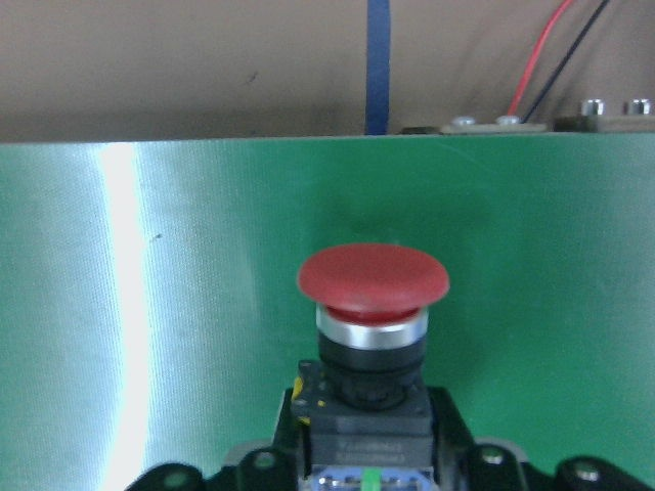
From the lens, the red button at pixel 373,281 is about 5.1 inches away.
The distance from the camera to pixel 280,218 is 6.2 inches.
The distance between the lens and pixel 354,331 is 5.1 inches.
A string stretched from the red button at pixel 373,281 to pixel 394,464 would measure 2.0 inches.
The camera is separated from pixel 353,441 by 5.1 inches.
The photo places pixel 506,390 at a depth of 6.8 inches.
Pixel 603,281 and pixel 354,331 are 3.7 inches apart.
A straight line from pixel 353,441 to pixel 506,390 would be 2.8 inches long.
